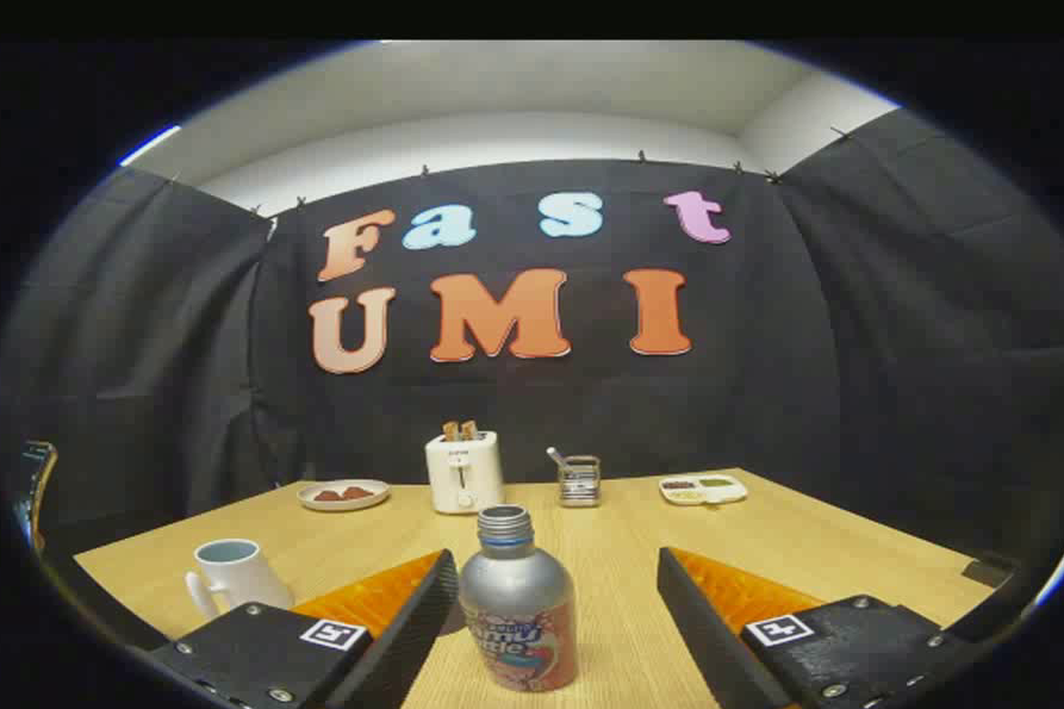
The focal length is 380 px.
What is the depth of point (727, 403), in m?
0.89
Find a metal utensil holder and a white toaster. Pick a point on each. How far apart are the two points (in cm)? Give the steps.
Metal utensil holder: at (579, 480), depth ~ 68.8 cm
White toaster: at (462, 471), depth ~ 66.5 cm
Difference in the image plane ~ 21.0 cm
Depth difference = 68.8 - 66.5 = 2.3 cm
Distance = sqrt(difference in the image plane**2 + depth difference**2) = sqrt(21.0**2 + 2.3**2) = 21.1 cm
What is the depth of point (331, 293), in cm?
94.3
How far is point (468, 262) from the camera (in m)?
0.91
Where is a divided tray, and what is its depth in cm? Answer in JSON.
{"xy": [702, 489], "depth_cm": 65.9}
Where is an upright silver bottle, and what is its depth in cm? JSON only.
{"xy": [517, 604], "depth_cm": 17.8}
